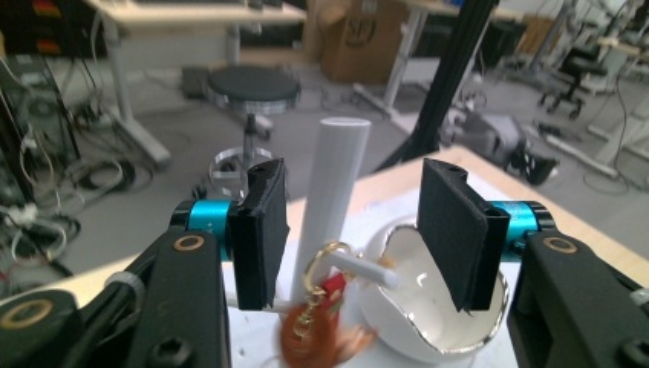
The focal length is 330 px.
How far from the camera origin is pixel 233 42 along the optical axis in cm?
171.0

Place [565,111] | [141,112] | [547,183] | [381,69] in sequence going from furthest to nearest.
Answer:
[565,111] → [381,69] → [547,183] → [141,112]

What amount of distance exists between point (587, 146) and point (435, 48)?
1404 mm

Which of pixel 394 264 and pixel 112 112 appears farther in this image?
pixel 112 112

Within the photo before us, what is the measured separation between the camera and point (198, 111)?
192.8 centimetres

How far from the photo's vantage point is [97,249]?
1102 millimetres

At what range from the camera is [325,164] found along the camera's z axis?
5.59 inches

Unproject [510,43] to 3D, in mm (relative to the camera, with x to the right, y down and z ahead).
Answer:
(1938, -1463, 3440)

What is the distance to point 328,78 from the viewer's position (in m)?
2.691

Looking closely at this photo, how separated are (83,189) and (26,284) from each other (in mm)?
421

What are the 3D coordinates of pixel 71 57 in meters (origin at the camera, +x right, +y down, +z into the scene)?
(-1.643, -0.819, 2.134)

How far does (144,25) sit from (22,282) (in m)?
0.864

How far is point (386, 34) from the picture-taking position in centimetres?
246.7

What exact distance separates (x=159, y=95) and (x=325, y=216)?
84.80 inches

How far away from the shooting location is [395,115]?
2.327m

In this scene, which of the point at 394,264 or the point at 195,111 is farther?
the point at 195,111

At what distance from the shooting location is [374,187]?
22.32 inches

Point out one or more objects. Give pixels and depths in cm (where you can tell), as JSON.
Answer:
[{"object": "charm", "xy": [319, 325]}, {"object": "upright post", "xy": [334, 177], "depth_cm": 14.4}]
